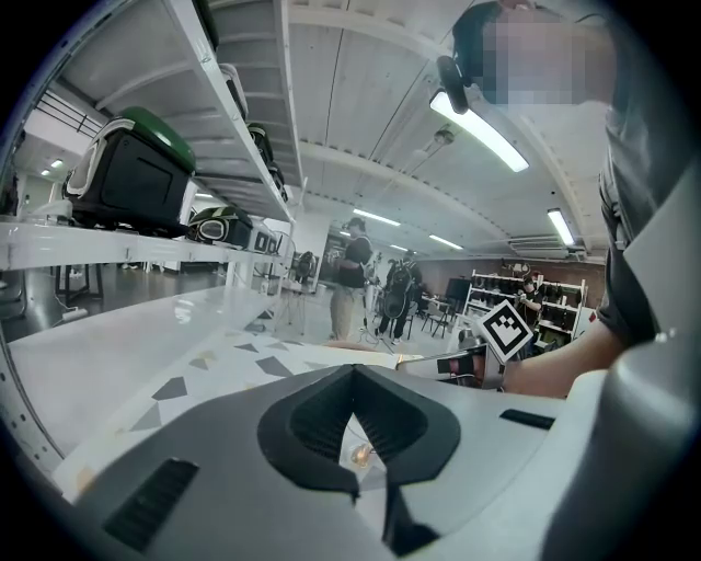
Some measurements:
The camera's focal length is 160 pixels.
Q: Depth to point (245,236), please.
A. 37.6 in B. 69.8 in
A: A. 37.6 in
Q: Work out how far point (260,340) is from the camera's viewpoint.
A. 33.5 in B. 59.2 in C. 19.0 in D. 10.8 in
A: C. 19.0 in
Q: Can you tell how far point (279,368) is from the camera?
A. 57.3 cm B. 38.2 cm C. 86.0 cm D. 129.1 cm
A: B. 38.2 cm
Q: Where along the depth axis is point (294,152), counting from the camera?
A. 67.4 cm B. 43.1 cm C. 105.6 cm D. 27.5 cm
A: C. 105.6 cm
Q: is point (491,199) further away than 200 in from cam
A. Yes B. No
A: B. No
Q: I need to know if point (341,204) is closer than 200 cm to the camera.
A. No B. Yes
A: A. No
